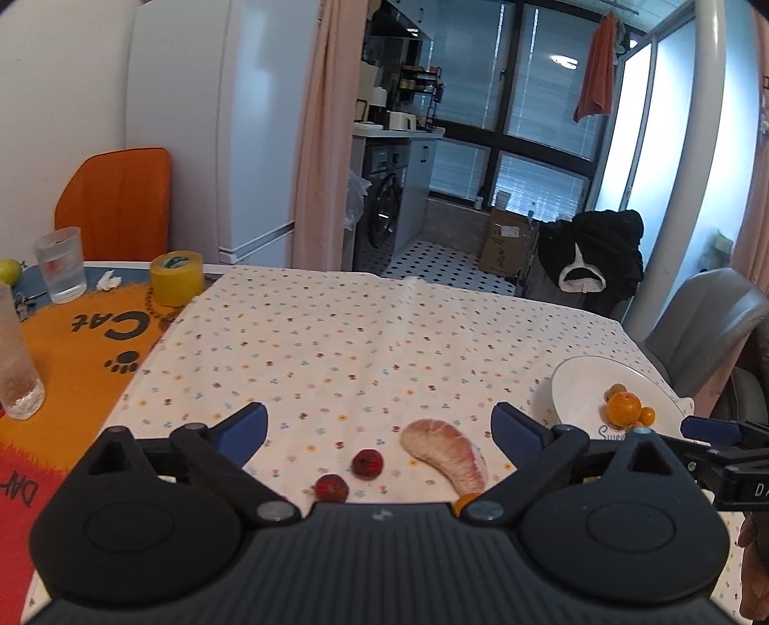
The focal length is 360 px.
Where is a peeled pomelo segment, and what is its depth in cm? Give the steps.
Position in the image: (447, 455)
Edges: (436, 469), (464, 435)
Size in the image = sqrt((464 - 436)^2 + (469 - 435)^2) = 44 px
True size: about 3.7 cm
Depth = focal length * true size / size in the image = 360 * 3.7 / 44 = 30.3 cm
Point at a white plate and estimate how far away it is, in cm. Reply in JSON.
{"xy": [572, 390], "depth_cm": 36.4}
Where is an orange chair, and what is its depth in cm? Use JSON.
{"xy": [116, 202], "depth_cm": 80.1}
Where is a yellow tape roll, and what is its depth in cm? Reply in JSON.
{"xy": [176, 278], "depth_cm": 41.3}
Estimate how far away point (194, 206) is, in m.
0.884
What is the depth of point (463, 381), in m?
0.378
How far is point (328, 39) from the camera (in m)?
0.900
